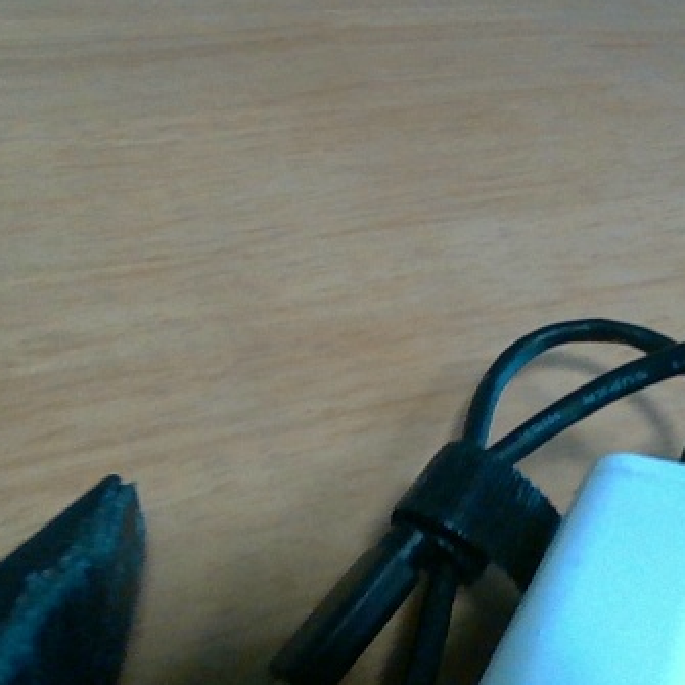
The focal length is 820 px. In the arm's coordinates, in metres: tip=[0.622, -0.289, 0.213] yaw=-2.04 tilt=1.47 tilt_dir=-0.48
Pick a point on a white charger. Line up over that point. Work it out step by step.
White charger: pixel (614, 665)
Where the gripper would land: (436, 546)
Offset right in the image: about 0.015 m
Offset up in the image: about -0.024 m
Image right, in the arm's axes = (cos(yaw), sin(yaw)) = (cos(-2.04), sin(-2.04)) = (-0.452, -0.892)
Image up, in the arm's axes = (-sin(yaw), cos(yaw)) = (0.892, -0.452)
Move = offset right * image right + offset up * image up = 0.015 * (-0.452, -0.892) + (-0.024) * (0.892, -0.452) = (-0.028, -0.003) m
Goal = tip + move = (0.622, -0.289) + (-0.028, -0.003) = (0.594, -0.292) m
Distance to move = sqrt((-0.028)^2 + (-0.003)^2) = 0.028 m
Already lined up (within 0.02 m)? 0.028 >= 0.02, so no
